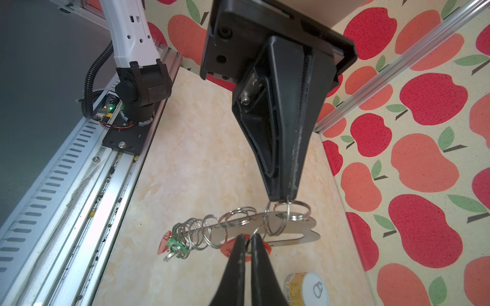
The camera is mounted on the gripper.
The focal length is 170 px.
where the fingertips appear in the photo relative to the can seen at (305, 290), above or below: above
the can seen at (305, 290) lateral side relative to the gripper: right
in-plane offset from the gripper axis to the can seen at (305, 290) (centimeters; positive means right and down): (12.3, 32.6)
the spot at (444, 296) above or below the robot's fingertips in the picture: below
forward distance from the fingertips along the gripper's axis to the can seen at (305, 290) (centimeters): 12.9
